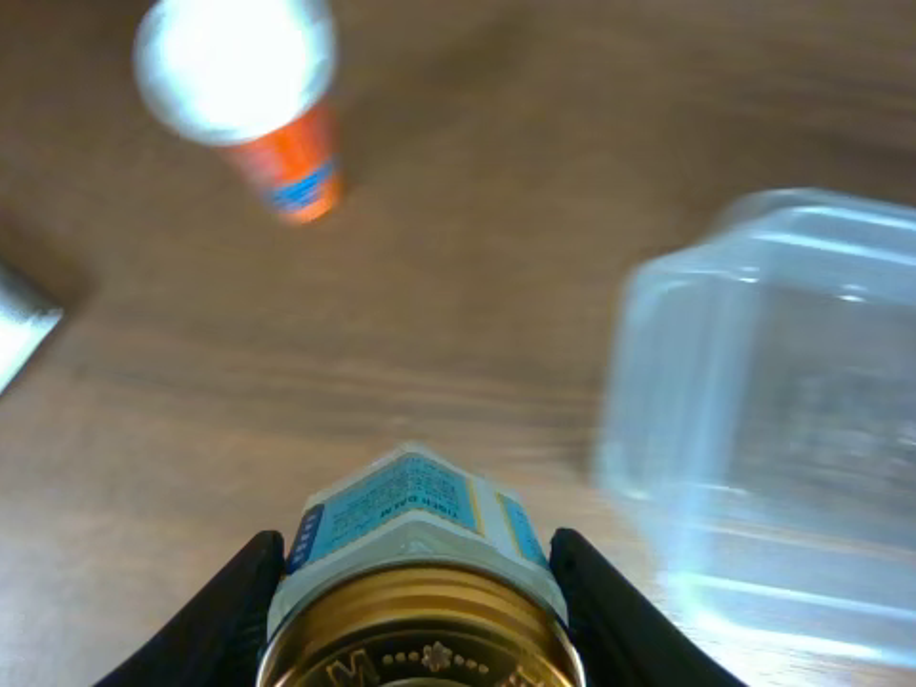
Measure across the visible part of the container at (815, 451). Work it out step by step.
Real size ~ 20.8 cm
Edge pixels: (802, 645), (876, 202)
Apparent size = sqrt((876 - 802)**2 + (645 - 202)**2) = 449 px
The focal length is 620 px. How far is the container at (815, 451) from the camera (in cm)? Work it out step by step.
Depth = focal length * real size / apparent size = 620 * 20.8 / 449 = 28.7 cm
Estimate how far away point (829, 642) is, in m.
0.287
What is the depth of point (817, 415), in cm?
28.2
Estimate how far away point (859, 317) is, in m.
0.282
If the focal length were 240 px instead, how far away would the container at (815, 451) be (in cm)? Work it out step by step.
Depth = focal length * real size / apparent size = 240 * 20.8 / 449 = 11.1 cm
